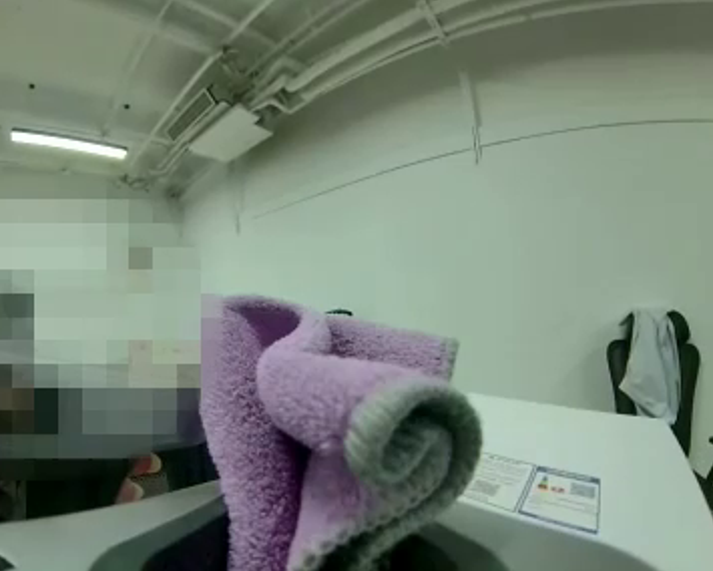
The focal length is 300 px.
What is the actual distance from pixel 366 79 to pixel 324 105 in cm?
48.0

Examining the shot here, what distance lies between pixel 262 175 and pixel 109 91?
6.366 feet

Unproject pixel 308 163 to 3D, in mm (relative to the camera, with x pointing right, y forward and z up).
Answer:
(-430, 2792, 1150)

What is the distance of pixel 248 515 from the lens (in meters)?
0.059

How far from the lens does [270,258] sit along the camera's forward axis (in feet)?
9.827

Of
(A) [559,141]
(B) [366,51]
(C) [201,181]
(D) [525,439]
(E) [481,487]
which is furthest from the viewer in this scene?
(C) [201,181]

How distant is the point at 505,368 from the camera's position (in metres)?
1.676

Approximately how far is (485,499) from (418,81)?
2.668 m

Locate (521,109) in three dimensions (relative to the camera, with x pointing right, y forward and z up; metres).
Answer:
(1.043, 1.743, 1.113)

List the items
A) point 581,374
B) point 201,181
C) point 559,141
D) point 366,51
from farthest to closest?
point 201,181 → point 366,51 → point 559,141 → point 581,374

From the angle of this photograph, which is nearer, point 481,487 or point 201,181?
point 481,487

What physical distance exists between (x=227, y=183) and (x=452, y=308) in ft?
10.416

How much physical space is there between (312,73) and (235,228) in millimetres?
2002

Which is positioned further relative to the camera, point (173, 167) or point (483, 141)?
point (173, 167)

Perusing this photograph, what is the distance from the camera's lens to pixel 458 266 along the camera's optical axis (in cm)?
190.9

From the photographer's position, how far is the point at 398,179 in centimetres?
222.0

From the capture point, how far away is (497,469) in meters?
0.184

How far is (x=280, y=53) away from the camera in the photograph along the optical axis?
7.418 feet

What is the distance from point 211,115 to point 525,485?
325.4 cm

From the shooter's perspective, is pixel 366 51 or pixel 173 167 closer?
pixel 366 51

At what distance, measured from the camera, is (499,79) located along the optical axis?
1826 mm

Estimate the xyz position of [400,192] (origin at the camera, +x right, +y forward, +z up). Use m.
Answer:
(0.322, 2.202, 0.673)

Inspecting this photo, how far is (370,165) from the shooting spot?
2.380 meters
